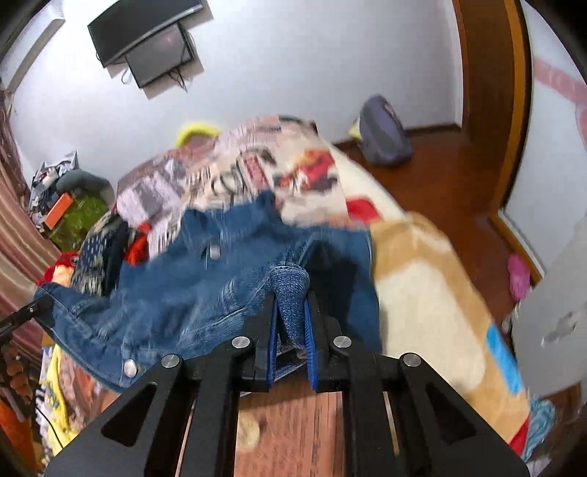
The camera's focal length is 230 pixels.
Camera distance of the surface at x=179, y=261? In m, please. Number only. -> 0.389
Camera distance of the surface at x=443, y=352? In m, please. Number only. -> 0.185
Camera distance of the surface at x=463, y=236? In m, please. Number only. -> 0.819
Camera distance of the surface at x=203, y=177? In m, please. Number only. -> 0.609
Camera distance of the surface at x=451, y=168? In m, please. Number only. -> 1.130
Camera distance of the surface at x=425, y=239? In m, please. Number only. -> 0.306
